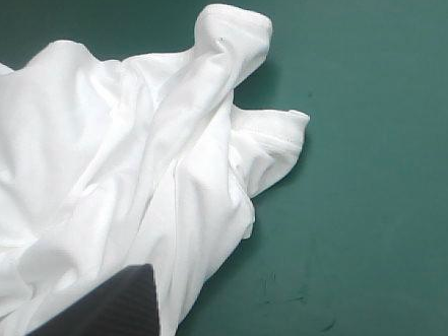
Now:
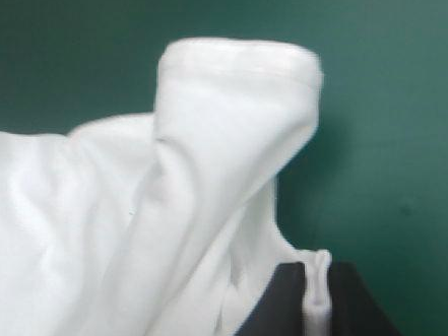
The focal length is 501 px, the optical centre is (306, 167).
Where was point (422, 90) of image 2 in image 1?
[322, 36]
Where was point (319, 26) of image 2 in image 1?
[269, 4]
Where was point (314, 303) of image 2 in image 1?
moved
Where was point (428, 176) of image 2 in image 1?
[324, 76]
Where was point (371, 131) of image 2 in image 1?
[295, 54]
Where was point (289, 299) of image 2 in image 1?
on the gripper
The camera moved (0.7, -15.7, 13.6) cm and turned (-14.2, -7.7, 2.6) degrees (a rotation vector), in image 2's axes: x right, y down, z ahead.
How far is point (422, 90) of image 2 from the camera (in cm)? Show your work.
Match in image 1: (322, 36)
Lens distortion: small
Without the rotation = (322, 36) rotated by (14.2, 7.7, -2.6) degrees = (386, -114)
Parallax in y = -114 - 90 = -204 px
Pixels from centre = -114 - 167 = -281 px
Depth = (focal length * move down - pixels from centre * move ahead) / parallax = (501 * (-15.7) - (-281) * 13.6) / (-204) = (-7865.7 - (-3821.6)) / (-204) = -4044.1 / (-204) = 19.8 cm
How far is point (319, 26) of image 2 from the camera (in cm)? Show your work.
Match in image 1: (269, 4)
Lens distortion: small
Without the rotation = (269, 4) rotated by (14.2, 7.7, -2.6) degrees = (325, -148)
Parallax in y = -148 - 26 = -174 px
Pixels from centre = -148 - 167 = -315 px
Depth = (focal length * move down - pixels from centre * move ahead) / parallax = (501 * (-15.7) - (-315) * 13.6) / (-174) = (-7865.7 - (-4284)) / (-174) = -3581.7 / (-174) = 20.6 cm
